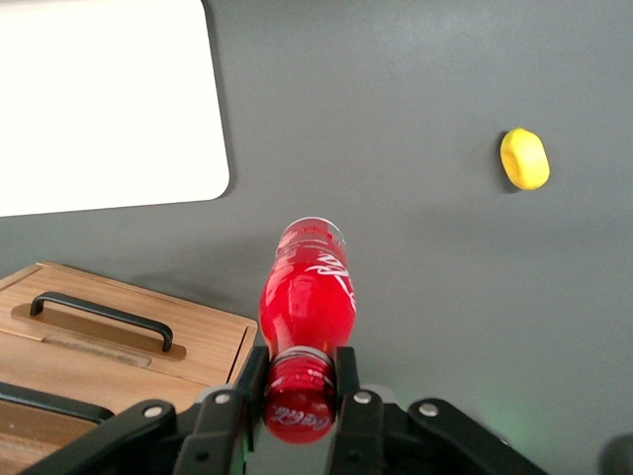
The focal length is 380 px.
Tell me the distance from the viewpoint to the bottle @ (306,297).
Around 18.3 cm
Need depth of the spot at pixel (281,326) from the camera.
Around 17.4 cm
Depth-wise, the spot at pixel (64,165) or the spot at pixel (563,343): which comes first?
The spot at pixel (64,165)
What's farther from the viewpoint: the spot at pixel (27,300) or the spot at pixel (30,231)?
The spot at pixel (30,231)
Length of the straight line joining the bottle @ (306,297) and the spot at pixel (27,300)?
Around 46.6 cm
